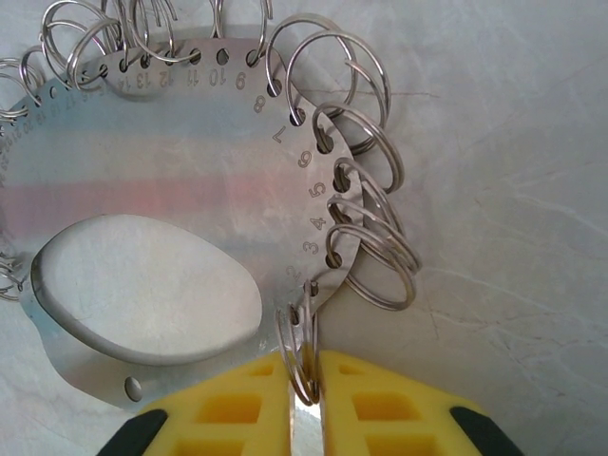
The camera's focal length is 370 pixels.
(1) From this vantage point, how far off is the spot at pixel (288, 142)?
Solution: Around 0.090 metres
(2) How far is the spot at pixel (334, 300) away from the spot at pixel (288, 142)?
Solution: Around 0.040 metres
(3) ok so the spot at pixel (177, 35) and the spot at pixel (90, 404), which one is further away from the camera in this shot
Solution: The spot at pixel (90, 404)
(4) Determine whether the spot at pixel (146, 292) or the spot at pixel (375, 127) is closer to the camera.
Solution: The spot at pixel (375, 127)
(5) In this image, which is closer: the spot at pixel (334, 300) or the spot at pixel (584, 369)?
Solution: The spot at pixel (584, 369)
